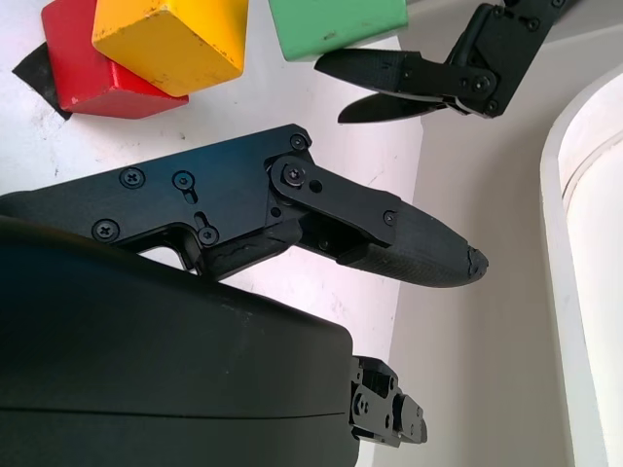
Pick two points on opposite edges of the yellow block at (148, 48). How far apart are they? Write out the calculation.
True size ≈ 6.4 cm
Opposite edges: (95, 48), (244, 48)
Apparent size = 244 − 95 = 149 px
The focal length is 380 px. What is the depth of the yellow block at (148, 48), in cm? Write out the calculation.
Depth = focal length × true size ÷ apparent size = 380 × 6.4 ÷ 149 = 16.3 cm
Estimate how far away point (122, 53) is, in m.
0.166
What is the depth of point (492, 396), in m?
0.794
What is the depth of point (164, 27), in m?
0.149
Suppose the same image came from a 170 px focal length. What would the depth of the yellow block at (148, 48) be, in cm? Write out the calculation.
Depth = focal length × true size ÷ apparent size = 170 × 6.4 ÷ 149 = 7.3 cm
